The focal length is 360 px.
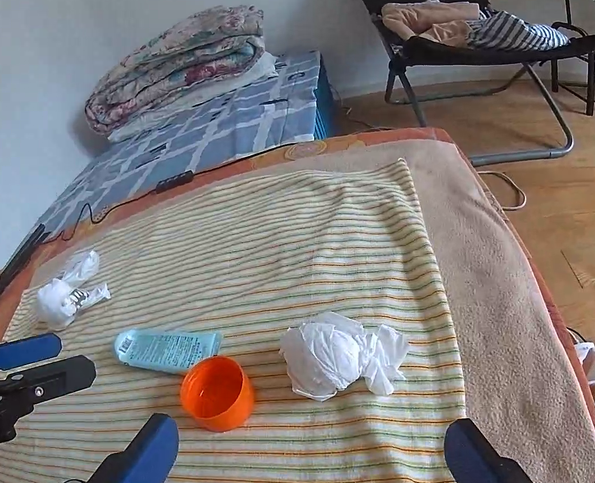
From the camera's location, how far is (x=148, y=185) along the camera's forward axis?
68.1 centimetres

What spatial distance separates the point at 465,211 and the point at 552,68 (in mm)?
1637

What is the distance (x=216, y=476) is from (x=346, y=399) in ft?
0.303

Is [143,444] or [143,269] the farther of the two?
[143,269]

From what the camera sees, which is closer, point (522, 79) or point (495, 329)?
point (495, 329)

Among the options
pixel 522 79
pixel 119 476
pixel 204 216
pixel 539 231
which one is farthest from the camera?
pixel 522 79

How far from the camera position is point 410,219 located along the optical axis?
28.9 cm

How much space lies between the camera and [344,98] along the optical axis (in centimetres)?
163.9

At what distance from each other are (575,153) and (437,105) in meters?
0.613

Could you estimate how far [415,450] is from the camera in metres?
0.156

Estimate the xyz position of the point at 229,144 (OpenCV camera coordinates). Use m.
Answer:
(-0.132, -0.195, 0.676)

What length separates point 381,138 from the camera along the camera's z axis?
18.86 inches

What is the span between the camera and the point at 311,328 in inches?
7.77

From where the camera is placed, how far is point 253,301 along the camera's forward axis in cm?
27.0

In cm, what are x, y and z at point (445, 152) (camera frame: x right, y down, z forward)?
(17.1, -11.3, 38.6)

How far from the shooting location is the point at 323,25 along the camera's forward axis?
1429 mm

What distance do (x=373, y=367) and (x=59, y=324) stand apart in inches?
13.46

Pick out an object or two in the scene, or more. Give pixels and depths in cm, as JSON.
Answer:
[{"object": "orange cap", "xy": [218, 393], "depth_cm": 21.6}, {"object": "crumpled white wad", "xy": [340, 355], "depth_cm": 18.1}]
